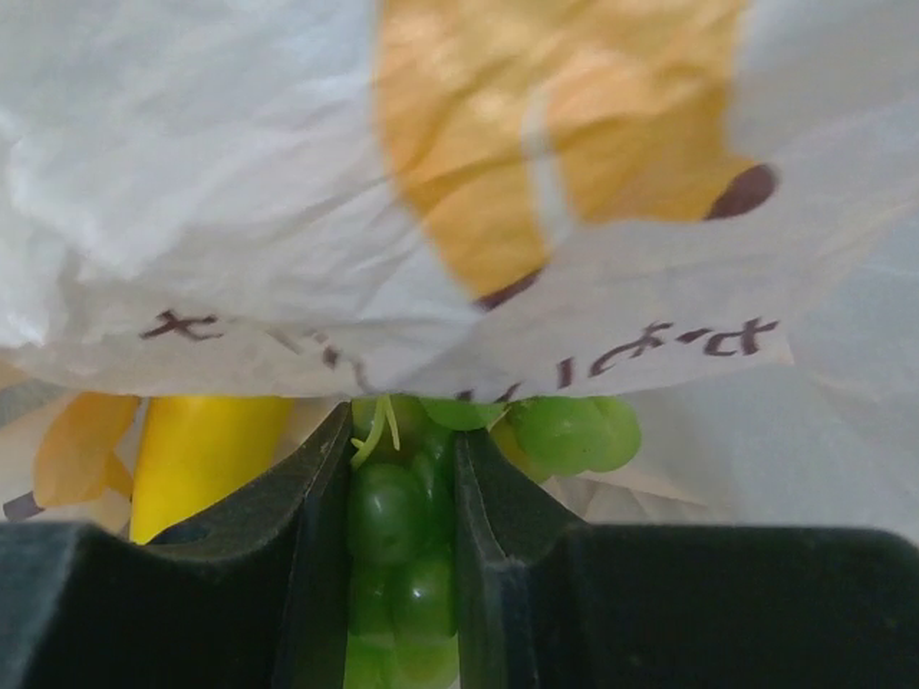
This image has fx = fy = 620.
Q: Moving the plastic bag seen at (244, 197) toward the yellow fake banana seen at (211, 437): up or down, as seen in the picture?
A: down
Q: What horizontal direction in the frame should the yellow fake banana seen at (211, 437) be shifted so that it lines up with the gripper?
A: right
Q: Answer left or right: which side of the plastic bag seen at (244, 197) is the hand on in the photo?
A: right
Q: The plastic bag seen at (244, 197) is fixed in place. Closer to the camera or farther from it: which way does the yellow fake banana seen at (211, 437) have to go to reach it?
A: closer
